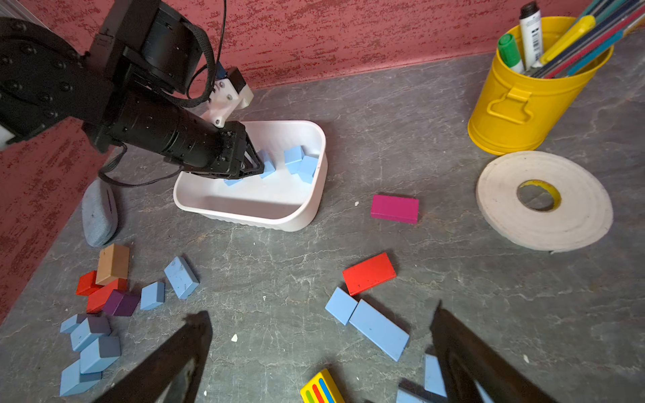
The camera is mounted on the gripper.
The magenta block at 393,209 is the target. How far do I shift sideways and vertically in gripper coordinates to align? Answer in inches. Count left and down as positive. -3.9, 2.4
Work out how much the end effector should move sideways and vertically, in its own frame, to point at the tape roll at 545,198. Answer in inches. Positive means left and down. -10.8, 1.4
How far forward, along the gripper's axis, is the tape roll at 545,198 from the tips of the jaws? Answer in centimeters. 18.5
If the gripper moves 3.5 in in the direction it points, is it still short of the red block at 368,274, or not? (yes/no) yes
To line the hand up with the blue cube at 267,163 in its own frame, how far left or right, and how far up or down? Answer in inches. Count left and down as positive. 3.6, 1.5
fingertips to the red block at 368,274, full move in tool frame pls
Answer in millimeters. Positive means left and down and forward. -60, 115, 148
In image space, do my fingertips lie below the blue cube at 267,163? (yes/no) yes
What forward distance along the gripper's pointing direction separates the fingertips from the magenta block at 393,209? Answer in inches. 8.1
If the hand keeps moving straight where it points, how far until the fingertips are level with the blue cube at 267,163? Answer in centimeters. 31.2
